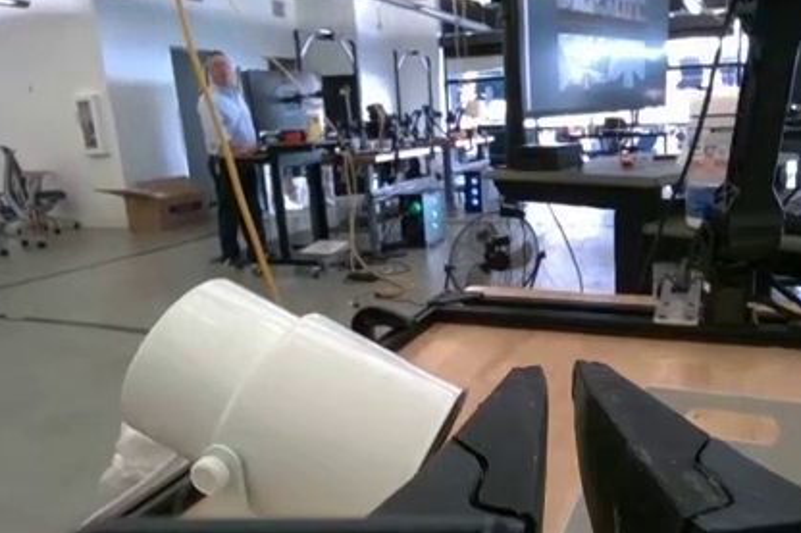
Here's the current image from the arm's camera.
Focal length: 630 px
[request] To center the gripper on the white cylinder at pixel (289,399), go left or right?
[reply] Left.
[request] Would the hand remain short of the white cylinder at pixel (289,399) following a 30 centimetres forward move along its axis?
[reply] No.
